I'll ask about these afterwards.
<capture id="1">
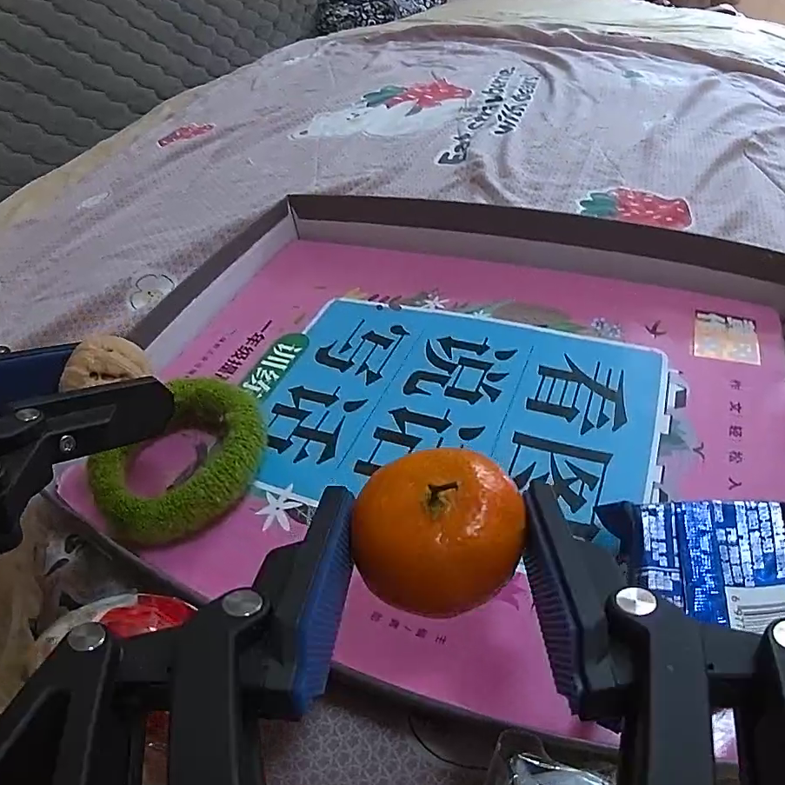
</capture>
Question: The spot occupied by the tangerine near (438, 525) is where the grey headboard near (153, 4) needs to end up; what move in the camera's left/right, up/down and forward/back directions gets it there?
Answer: right 0.508 m / down 0.667 m / back 0.582 m

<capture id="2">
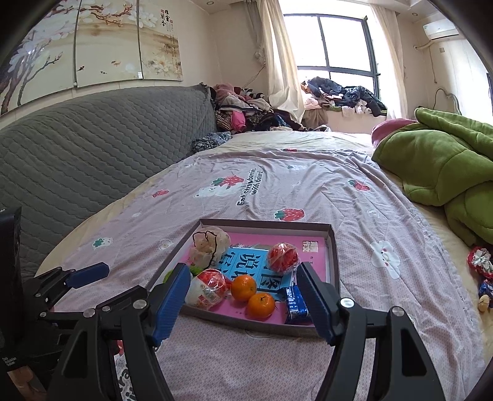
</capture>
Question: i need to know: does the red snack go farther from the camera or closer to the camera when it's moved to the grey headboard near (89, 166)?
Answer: farther

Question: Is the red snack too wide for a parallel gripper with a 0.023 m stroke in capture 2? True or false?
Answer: true

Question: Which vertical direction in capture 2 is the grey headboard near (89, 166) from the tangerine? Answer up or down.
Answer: up

